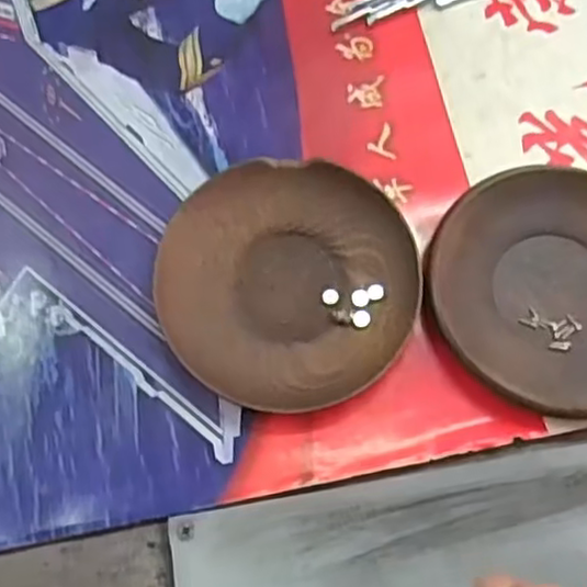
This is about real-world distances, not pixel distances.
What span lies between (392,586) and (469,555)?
34 mm

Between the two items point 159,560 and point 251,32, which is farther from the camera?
point 251,32

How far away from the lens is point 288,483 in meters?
0.317

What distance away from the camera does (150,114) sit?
1.228ft

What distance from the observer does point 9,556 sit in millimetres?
314

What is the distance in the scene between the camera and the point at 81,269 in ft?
1.148

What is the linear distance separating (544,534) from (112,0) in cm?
33.3

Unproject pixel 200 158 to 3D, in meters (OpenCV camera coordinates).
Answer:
(-0.046, -0.066, 0.368)

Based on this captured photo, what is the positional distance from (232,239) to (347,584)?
0.508 feet

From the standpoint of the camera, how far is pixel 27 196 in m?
0.361

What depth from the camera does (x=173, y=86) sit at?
380 millimetres

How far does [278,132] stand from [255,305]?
9.2cm

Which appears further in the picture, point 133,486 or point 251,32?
point 251,32

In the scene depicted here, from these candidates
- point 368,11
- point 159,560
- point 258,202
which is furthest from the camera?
point 368,11

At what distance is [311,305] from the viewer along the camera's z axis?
0.340m

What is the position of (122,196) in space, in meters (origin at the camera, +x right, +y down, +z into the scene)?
(-0.082, -0.046, 0.361)

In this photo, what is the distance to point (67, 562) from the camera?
31.3cm

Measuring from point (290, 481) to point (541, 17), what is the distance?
0.272 meters

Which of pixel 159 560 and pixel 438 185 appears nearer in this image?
pixel 159 560

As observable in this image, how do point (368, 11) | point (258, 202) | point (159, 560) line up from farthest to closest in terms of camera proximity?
point (368, 11), point (258, 202), point (159, 560)

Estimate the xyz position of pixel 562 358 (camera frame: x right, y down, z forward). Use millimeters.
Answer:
(118, 28, 332)

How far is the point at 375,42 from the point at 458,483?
0.224m

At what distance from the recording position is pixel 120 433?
326 millimetres
